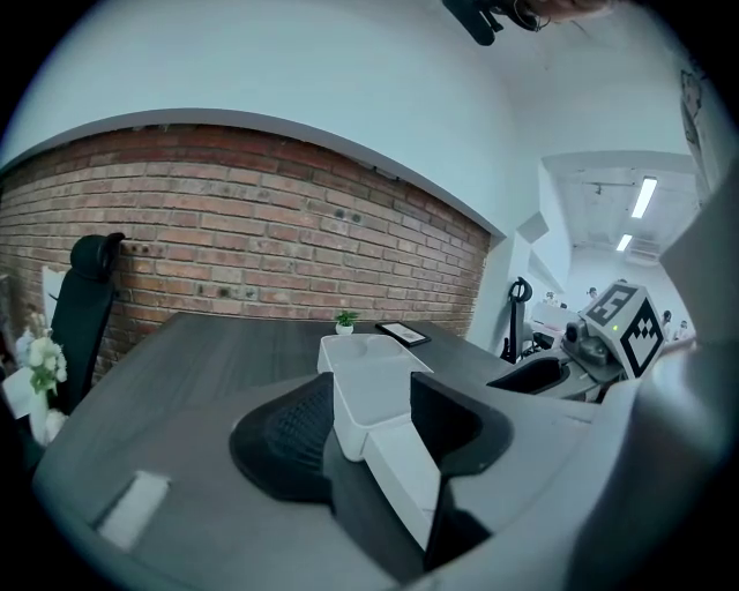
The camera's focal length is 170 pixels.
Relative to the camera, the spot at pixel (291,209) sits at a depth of 21.8 inches.
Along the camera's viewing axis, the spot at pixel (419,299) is 36.3 inches out.
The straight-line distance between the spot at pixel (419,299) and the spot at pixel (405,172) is 24.3 inches.
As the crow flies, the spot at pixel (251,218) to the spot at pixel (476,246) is 49.3 inches.
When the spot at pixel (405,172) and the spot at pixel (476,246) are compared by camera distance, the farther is the spot at pixel (476,246).
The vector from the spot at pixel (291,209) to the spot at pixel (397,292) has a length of 23.0 inches.
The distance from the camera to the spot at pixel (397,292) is 33.2 inches.
